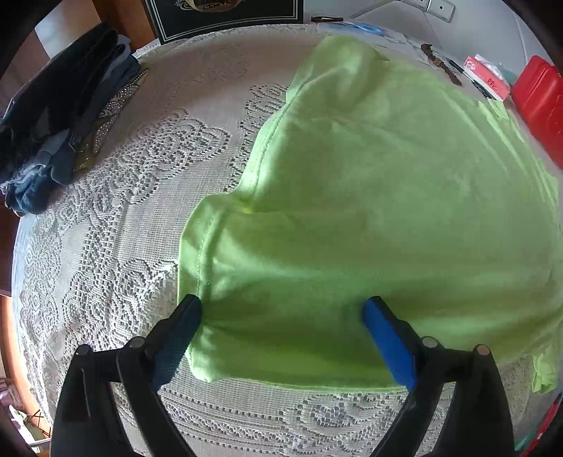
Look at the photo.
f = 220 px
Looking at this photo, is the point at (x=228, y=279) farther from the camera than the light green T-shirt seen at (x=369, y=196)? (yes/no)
no
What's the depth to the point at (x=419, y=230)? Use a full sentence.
In camera coordinates, the point at (x=419, y=230) has a depth of 0.126 metres.
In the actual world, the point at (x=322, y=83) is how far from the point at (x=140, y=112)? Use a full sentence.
The estimated distance from the point at (x=140, y=112) to the point at (x=322, y=83) is 0.198 metres.
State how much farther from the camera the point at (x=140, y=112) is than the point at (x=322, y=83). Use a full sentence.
The additional distance from the camera to the point at (x=140, y=112), beyond the point at (x=322, y=83), is 0.029 metres.
